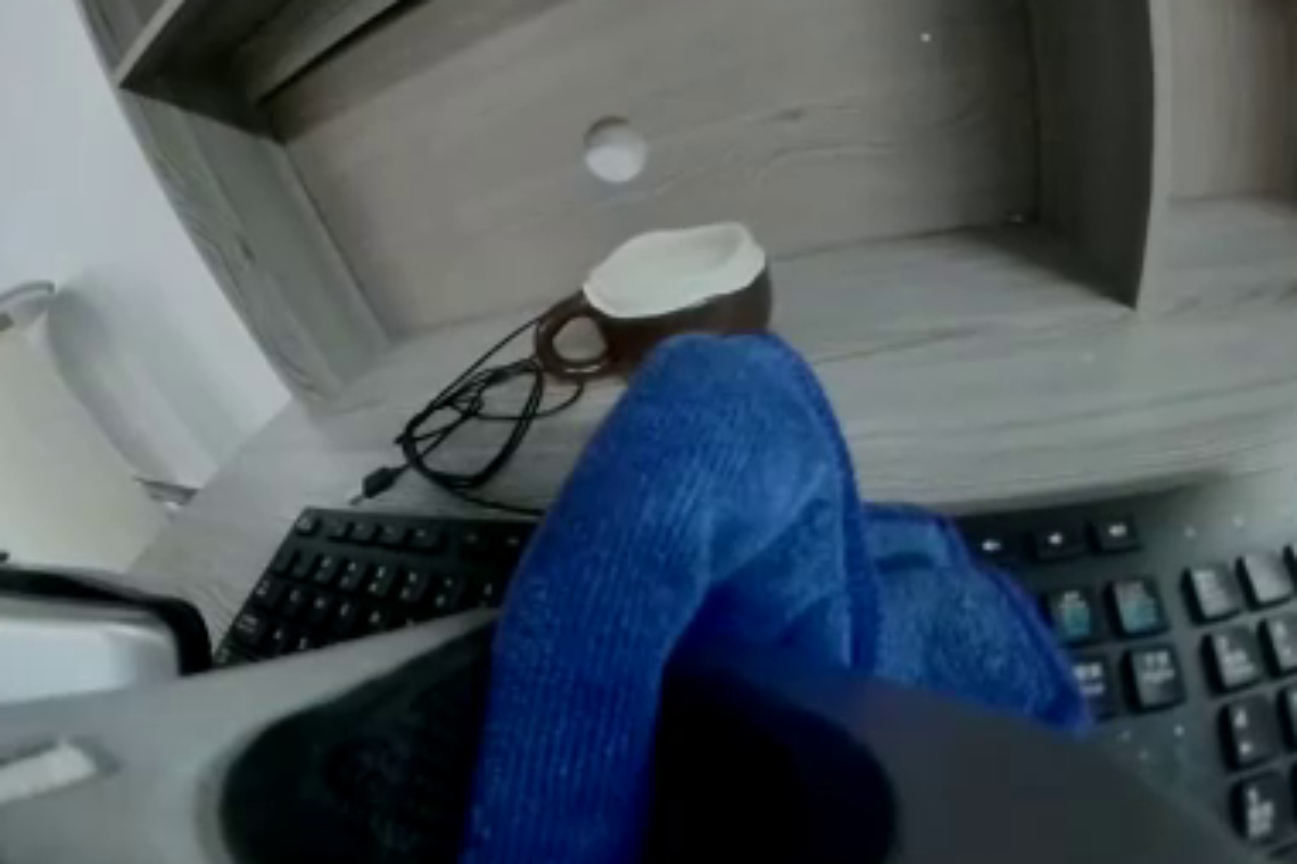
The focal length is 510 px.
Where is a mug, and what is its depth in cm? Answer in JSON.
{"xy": [660, 285], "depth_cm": 25.7}
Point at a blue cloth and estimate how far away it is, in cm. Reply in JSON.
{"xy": [715, 527], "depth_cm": 7.8}
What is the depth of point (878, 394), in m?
0.225
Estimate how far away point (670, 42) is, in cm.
31.7
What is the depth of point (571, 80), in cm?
35.2
